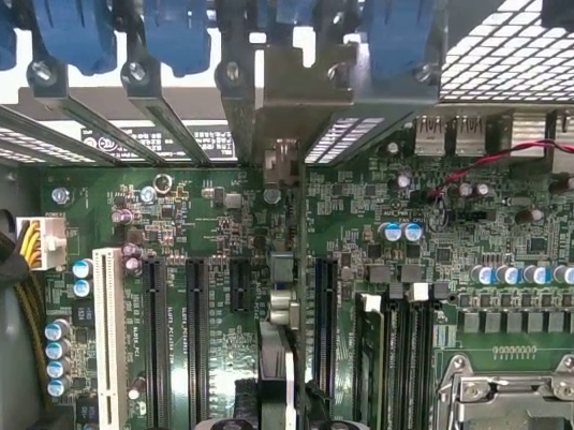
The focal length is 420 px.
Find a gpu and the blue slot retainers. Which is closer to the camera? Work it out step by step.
Gpu: at (278, 365), depth ~ 13.9 cm
Blue slot retainers: at (175, 32), depth ~ 7.8 cm
Comparison: 7.8 < 13.9
Answer: blue slot retainers
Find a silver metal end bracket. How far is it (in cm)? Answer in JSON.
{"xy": [287, 101], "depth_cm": 9.2}
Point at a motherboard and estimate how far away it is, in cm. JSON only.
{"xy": [517, 310], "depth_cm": 20.6}
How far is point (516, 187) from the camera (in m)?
0.200
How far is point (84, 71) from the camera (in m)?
0.086
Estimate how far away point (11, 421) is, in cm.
18.7
